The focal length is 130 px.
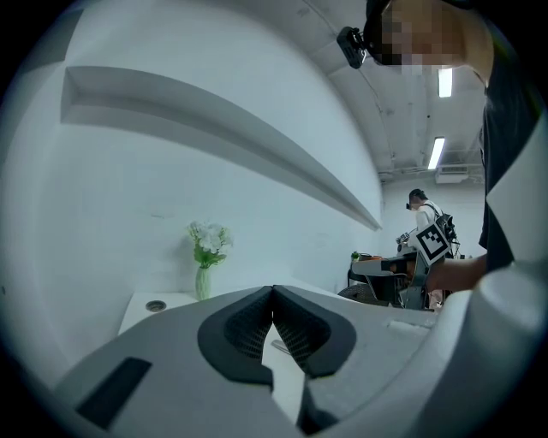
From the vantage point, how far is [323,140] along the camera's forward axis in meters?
0.804

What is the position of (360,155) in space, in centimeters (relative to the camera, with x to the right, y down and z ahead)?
(132.6, -97.5, 164.7)

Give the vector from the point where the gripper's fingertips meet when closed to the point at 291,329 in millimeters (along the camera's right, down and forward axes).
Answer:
(5, 28, -34)

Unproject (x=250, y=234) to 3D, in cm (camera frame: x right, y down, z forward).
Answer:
(-11.6, 7.9, 61.8)

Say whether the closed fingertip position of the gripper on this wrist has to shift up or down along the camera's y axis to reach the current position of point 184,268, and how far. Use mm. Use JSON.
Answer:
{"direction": "down", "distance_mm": 140}

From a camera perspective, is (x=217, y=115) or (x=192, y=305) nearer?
(x=192, y=305)

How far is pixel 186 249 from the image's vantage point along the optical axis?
1.427 feet

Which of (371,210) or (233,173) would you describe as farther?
(371,210)

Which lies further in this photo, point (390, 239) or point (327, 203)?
point (390, 239)

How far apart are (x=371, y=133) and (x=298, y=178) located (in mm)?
2694

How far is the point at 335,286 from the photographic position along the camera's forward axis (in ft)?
4.393

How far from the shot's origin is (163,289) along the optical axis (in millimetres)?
366

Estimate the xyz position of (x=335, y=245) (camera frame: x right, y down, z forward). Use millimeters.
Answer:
(639, 287, 1268)

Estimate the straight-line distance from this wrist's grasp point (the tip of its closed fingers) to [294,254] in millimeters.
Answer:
755

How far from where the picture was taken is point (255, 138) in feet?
1.921

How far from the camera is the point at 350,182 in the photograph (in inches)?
45.34

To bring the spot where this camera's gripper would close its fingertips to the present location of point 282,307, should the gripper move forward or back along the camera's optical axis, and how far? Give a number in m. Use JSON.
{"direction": "back", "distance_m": 0.021}

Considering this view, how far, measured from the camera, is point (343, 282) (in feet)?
5.070

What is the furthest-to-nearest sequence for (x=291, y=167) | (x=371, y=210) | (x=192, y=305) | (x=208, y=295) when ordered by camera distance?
(x=371, y=210), (x=291, y=167), (x=208, y=295), (x=192, y=305)

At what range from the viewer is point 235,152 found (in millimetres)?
559

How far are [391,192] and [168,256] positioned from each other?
546.1 centimetres

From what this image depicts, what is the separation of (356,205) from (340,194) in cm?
52.6

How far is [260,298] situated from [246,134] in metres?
0.686

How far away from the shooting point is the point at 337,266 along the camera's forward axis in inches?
53.22

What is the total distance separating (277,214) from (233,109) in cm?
55.2

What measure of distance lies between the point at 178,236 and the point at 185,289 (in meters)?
0.219

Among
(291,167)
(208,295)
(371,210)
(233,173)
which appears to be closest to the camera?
(208,295)
